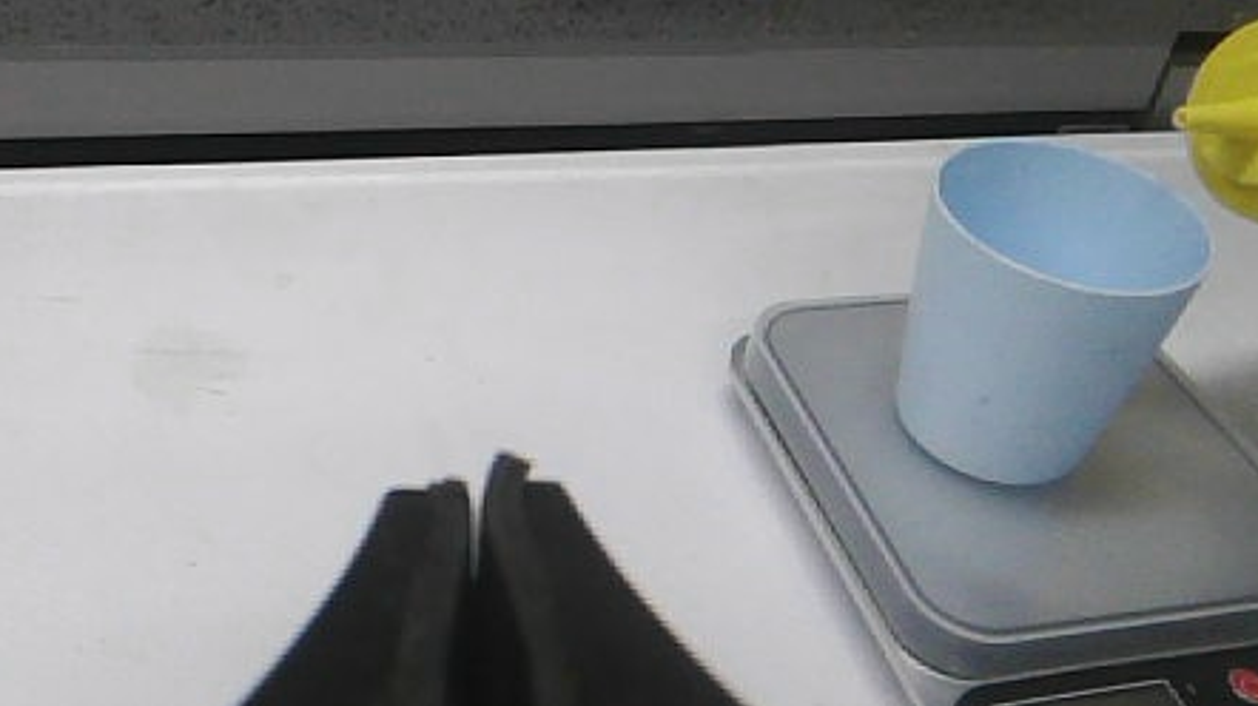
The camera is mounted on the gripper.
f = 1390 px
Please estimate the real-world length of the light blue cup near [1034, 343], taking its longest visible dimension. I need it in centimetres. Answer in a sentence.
End to end, the light blue cup near [1034, 343] spans about 10.0 centimetres.

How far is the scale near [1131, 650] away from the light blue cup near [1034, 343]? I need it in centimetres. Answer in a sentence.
A string stretched from the scale near [1131, 650] to the light blue cup near [1034, 343] would measure 9.0 centimetres.

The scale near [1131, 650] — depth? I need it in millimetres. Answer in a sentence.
In camera coordinates, the scale near [1131, 650] has a depth of 384 millimetres.

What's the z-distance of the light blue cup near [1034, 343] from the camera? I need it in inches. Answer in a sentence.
The depth of the light blue cup near [1034, 343] is 14.8 inches.

